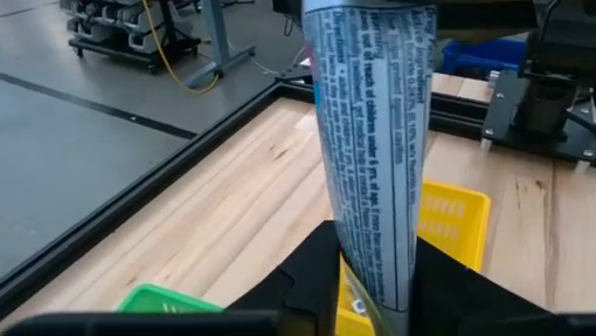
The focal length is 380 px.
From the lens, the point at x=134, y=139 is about 2.2 metres away.
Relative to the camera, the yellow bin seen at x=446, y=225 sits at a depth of 0.3 metres.
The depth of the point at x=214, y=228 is 0.4 metres.
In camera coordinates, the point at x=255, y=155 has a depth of 0.5 metres.
